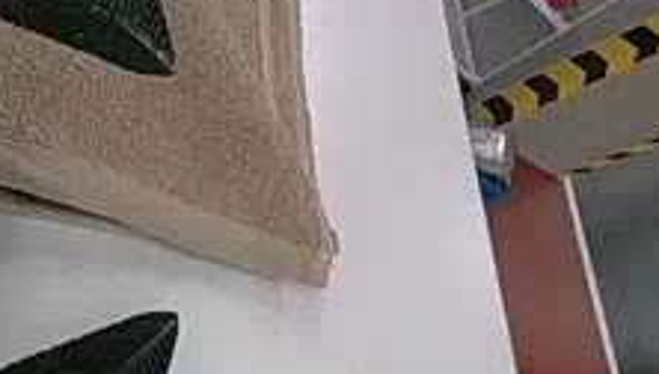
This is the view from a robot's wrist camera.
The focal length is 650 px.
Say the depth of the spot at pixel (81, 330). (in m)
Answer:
about 0.22m
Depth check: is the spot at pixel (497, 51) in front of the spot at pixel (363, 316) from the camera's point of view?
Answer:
no
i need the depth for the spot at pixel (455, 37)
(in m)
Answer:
about 2.43m
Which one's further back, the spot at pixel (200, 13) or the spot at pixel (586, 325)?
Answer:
the spot at pixel (586, 325)
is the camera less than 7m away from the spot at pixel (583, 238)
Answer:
yes
